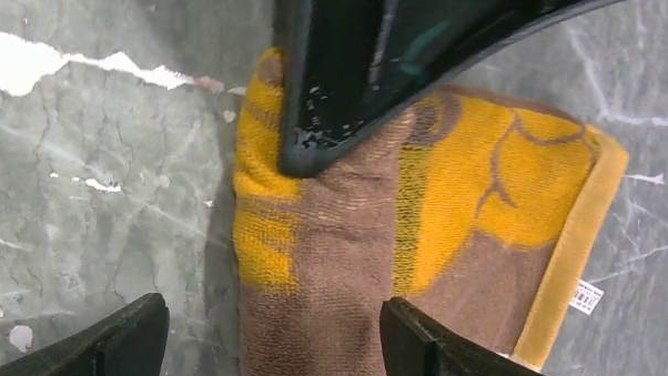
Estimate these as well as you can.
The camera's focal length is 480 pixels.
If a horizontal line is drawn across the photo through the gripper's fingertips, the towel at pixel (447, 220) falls above it.
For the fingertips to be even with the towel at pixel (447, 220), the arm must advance 0.063 meters.
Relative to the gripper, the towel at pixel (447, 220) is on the right.
